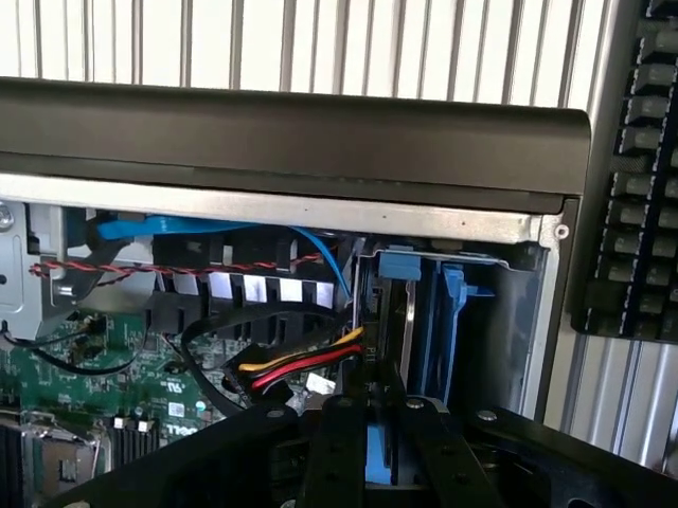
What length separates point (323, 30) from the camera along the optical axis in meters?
0.311

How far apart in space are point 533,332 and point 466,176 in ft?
0.215

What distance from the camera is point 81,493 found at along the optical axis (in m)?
0.071

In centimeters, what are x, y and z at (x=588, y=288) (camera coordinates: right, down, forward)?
(17.6, 2.1, 29.2)

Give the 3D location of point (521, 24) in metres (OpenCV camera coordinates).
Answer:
(0.132, -0.169, 0.297)

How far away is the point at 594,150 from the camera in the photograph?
0.963 ft

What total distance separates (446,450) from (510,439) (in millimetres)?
20

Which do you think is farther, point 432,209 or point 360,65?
point 360,65

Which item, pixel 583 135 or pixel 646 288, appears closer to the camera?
pixel 583 135

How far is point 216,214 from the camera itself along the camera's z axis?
0.515 feet

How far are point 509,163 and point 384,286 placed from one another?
0.219ft

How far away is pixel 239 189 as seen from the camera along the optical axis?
0.155m

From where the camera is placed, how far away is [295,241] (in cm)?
22.0

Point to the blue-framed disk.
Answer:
(378, 449)

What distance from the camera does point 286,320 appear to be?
241mm

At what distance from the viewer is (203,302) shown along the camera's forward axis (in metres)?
0.245

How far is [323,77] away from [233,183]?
197 millimetres

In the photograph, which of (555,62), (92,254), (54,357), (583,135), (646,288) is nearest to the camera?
(583,135)
